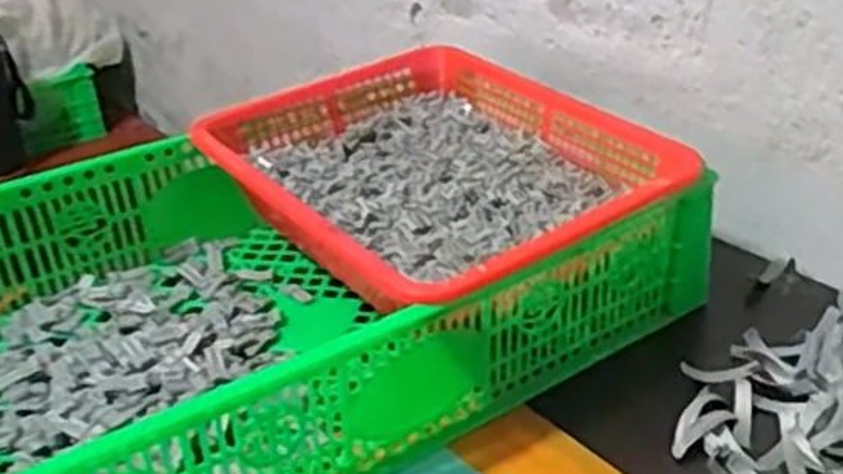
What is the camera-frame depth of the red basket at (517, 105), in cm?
68.1
